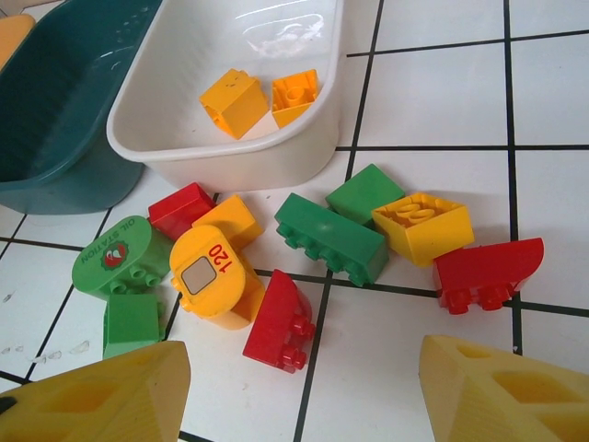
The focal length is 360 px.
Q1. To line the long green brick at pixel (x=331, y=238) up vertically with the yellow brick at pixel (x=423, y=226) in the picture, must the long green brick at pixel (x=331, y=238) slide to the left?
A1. No

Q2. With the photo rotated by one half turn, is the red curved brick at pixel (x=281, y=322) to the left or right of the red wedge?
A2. Right

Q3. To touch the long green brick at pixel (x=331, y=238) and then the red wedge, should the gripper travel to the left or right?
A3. Right

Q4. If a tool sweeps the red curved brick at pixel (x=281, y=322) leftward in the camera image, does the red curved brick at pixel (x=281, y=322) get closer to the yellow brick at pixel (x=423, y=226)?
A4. No

